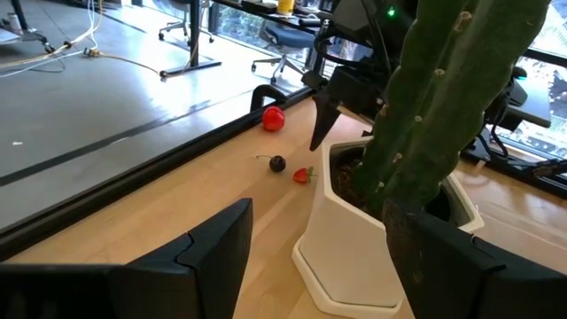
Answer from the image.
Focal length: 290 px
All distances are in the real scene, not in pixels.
- What's the as-the-crow-flies distance from the point at (400, 197) to the point at (70, 280)?
- I'd say 0.7 ft.
- quick check: the point at (257, 64) or the point at (400, 197) closer to cam?
- The point at (400, 197) is in front.
- Depth estimate for the point at (161, 124), please.
- Maybe 5.8 ft.
- The point at (238, 56) — depth?
- Maybe 9.9 ft.
